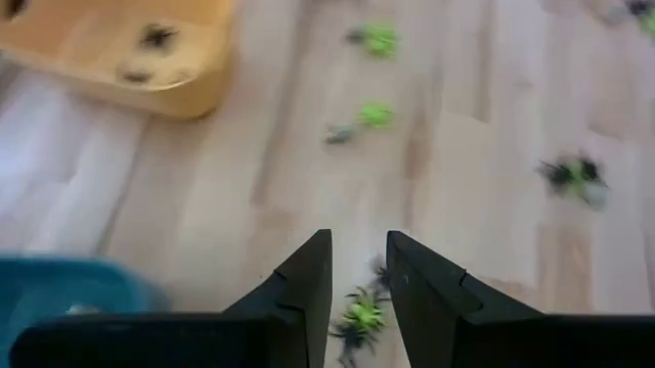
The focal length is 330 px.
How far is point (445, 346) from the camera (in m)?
0.07
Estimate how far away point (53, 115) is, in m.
0.25
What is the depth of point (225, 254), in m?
0.23
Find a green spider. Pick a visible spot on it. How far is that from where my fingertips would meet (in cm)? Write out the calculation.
Where the fingertips would meet: pixel (361, 245), depth ≈ 11.0 cm
Green spider: pixel (376, 113), depth ≈ 27.3 cm
Ahead = object depth − fingertip depth = 27.3 − 11.0 = 16.3 cm
Right of the fingertips ≈ 2.7 cm
Down from the fingertips ≈ -7.9 cm
Distance = √(ahead² + right² + down²) = √(16.3² + 2.7² + (-7.9)²) = 18.3 cm
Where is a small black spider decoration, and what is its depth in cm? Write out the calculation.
Pixel: (571, 175)
Opposite edges: (541, 164), (607, 189)
Size in pixels = √((607 − 541)² + (189 − 164)²) = 71 px
True size ≈ 5.5 cm
Distance from the camera = focal length × true size / size in pixels = 330 × 5.5 / 71 = 25.6 cm
